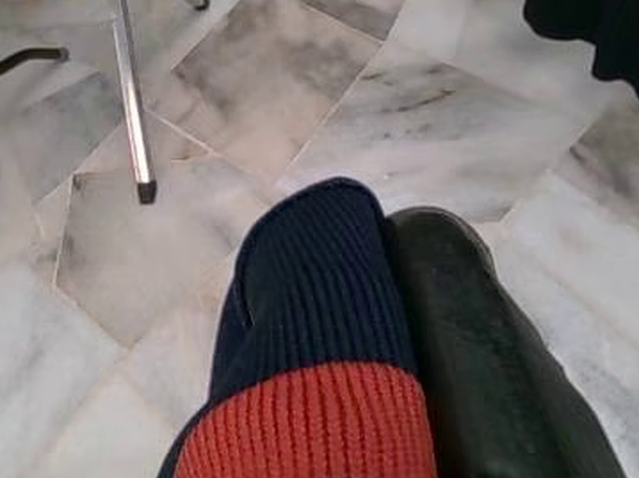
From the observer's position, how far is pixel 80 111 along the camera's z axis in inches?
45.74

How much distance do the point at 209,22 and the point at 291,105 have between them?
10.99 inches

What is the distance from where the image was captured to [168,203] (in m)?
1.023

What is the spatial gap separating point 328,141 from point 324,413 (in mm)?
991

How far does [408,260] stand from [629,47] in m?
0.909

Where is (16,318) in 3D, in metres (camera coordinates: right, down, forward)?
(-0.415, 0.110, 0.954)

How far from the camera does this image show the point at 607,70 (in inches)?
36.59

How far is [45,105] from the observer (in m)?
1.182

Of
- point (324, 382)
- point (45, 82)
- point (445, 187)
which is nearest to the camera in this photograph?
point (324, 382)

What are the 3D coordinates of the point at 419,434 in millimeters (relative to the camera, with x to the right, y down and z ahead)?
(9, 17, 65)

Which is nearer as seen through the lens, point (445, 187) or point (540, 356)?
point (540, 356)

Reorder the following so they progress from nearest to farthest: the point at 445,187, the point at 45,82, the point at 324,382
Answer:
the point at 324,382, the point at 445,187, the point at 45,82

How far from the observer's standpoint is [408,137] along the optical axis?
102.4 centimetres

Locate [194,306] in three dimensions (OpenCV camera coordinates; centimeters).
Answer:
(-16.3, 8.8, 92.4)

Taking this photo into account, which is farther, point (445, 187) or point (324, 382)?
point (445, 187)

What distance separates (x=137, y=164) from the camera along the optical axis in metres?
1.005

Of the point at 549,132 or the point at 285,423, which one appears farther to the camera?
the point at 549,132

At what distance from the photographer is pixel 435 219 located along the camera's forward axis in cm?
8.5

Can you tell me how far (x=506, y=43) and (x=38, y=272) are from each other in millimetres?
777

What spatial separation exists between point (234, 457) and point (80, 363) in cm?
90.0

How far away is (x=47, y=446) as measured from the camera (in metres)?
0.852

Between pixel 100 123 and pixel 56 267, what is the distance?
272mm

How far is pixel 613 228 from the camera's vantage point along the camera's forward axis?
2.974ft
